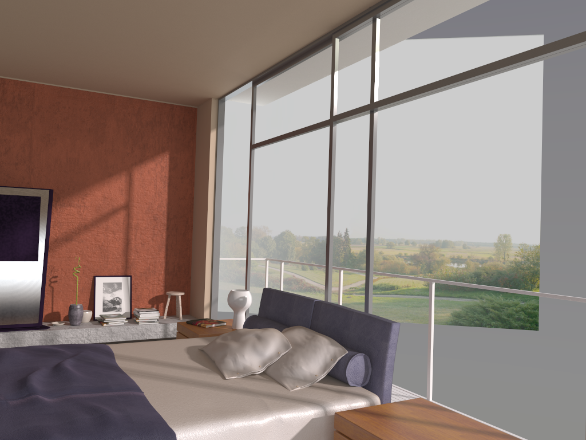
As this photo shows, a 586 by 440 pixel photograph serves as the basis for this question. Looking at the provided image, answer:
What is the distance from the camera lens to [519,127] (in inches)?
863

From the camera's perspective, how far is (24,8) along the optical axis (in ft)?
13.4

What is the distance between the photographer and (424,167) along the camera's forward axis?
22590 mm

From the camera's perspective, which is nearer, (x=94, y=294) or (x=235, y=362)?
(x=235, y=362)

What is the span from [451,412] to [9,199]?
202 inches

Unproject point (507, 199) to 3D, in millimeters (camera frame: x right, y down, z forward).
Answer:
(9285, -878, 21927)

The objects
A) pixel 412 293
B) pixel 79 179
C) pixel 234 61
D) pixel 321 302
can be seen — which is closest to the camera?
pixel 321 302

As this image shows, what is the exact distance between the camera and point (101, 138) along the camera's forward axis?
647 centimetres

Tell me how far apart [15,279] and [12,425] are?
398 centimetres

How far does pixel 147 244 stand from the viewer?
22.1 ft

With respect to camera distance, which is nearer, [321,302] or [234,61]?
[321,302]

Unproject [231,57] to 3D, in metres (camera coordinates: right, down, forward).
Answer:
(-0.61, -1.61, 5.05)

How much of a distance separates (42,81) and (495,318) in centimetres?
2051

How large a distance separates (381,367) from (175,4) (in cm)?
304

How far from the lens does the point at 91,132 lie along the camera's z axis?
641 centimetres

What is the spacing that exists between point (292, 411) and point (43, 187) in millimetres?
4926

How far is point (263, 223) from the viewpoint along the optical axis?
78.1 ft

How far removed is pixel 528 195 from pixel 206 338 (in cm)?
2085

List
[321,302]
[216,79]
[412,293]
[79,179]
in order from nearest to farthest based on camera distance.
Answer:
[321,302], [216,79], [79,179], [412,293]

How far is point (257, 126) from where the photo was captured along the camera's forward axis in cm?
2403

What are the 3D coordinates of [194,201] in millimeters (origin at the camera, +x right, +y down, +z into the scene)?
(-1356, -249, 7014)

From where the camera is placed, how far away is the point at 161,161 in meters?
6.84

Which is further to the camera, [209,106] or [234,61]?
[209,106]
